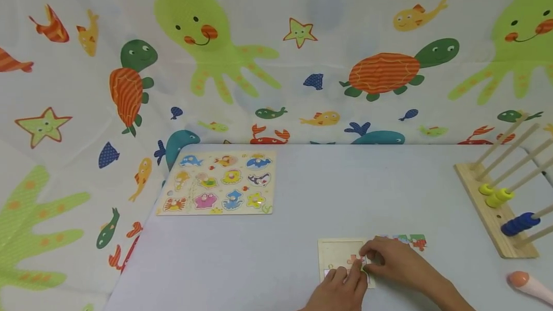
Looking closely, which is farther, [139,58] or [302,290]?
[139,58]

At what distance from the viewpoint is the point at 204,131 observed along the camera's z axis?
75.6 centimetres

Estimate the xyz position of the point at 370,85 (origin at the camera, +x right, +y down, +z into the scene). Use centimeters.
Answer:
(21.5, -17.7, 54.3)

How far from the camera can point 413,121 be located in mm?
625

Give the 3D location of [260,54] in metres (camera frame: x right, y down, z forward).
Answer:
(-0.032, -0.235, 0.517)

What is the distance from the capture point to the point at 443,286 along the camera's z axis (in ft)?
1.214

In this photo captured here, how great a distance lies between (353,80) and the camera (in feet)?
1.739

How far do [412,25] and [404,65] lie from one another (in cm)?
8.8

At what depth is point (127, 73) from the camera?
1.805ft

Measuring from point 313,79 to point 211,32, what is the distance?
9.02 inches

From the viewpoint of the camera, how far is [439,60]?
47.7 cm

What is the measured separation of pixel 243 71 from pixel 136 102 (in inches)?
10.24

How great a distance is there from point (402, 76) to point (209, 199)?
0.565 m

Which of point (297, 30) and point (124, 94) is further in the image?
point (124, 94)

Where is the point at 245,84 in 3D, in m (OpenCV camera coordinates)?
(-0.073, -0.185, 0.586)

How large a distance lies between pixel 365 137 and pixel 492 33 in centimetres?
35.9

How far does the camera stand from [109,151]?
1.540 feet

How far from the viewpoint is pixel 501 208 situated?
51.6cm

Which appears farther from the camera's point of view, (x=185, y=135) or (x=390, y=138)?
(x=185, y=135)

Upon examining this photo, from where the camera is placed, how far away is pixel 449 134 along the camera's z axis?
2.107 ft

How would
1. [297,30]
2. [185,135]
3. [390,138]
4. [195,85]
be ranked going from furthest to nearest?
[185,135] → [390,138] → [195,85] → [297,30]

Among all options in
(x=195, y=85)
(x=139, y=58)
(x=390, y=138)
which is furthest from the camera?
(x=390, y=138)

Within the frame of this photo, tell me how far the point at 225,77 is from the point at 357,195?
44.3 cm
